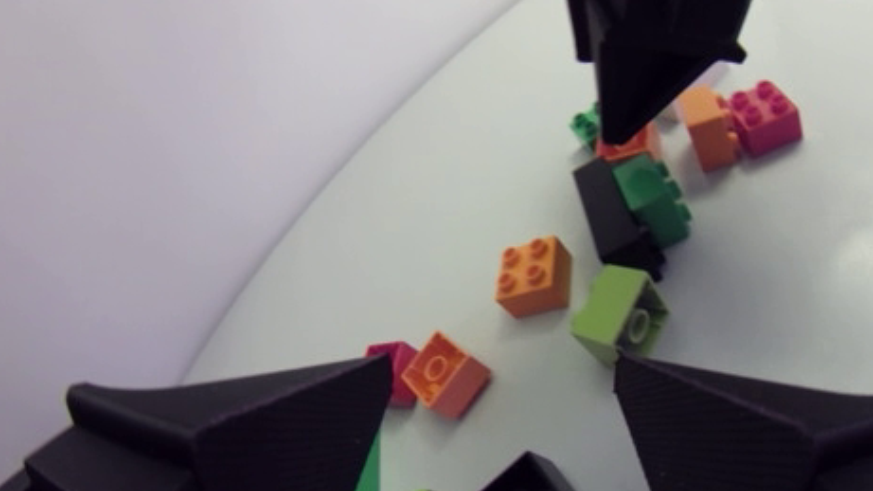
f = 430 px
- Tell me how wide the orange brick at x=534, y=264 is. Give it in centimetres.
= 3.6
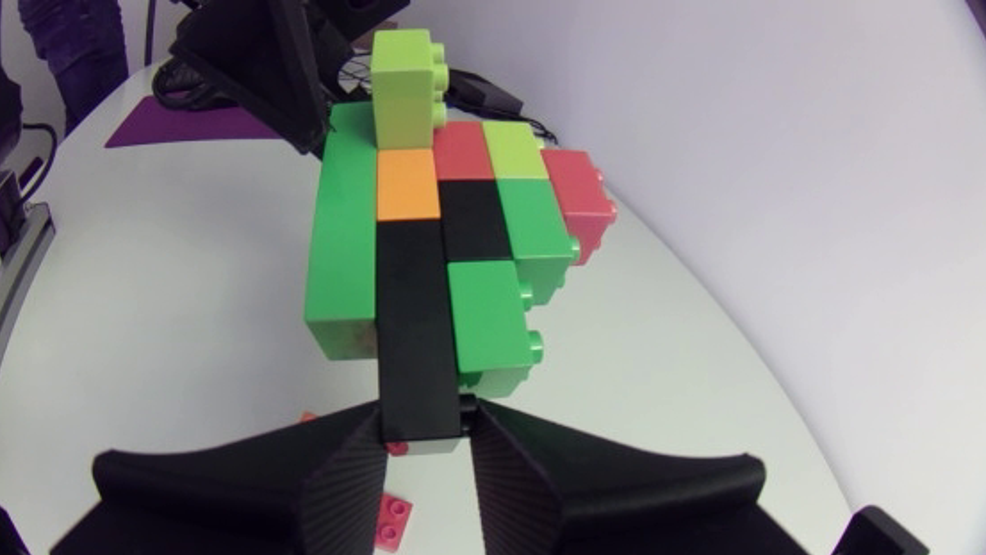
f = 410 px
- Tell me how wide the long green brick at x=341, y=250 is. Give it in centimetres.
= 2.1
